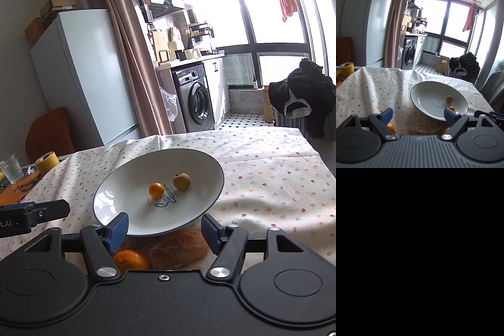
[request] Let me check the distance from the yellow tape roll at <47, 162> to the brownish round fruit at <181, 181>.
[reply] 470 millimeters.
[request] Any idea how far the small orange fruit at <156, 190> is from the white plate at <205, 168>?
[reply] 88 millimeters.
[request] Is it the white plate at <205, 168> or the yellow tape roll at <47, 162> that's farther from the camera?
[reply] The yellow tape roll.
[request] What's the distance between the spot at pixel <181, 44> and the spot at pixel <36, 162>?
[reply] 2079 millimeters.
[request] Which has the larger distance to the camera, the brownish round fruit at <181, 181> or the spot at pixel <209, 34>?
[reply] The spot at pixel <209, 34>.
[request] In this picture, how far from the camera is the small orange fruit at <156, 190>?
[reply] 303 millimeters.
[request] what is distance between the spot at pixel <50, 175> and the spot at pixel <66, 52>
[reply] 748 millimeters.
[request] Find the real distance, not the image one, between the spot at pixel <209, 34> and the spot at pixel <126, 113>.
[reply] 1961 millimeters.
